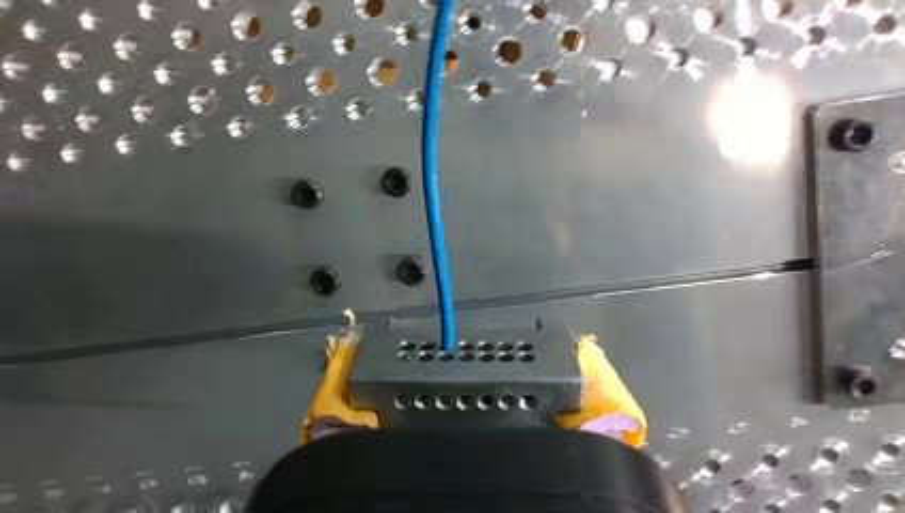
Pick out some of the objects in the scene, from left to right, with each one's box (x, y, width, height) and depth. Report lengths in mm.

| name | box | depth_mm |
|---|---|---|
| black bolt | [290, 180, 34, 29] | 212 |
| black bolt | [309, 267, 33, 30] | 221 |
| black bolt | [380, 167, 30, 32] | 210 |
| black bolt | [397, 254, 30, 32] | 218 |
| dark metal plate | [811, 94, 94, 312] | 196 |
| black bolt | [828, 120, 47, 32] | 192 |
| black bolt | [841, 366, 38, 32] | 210 |

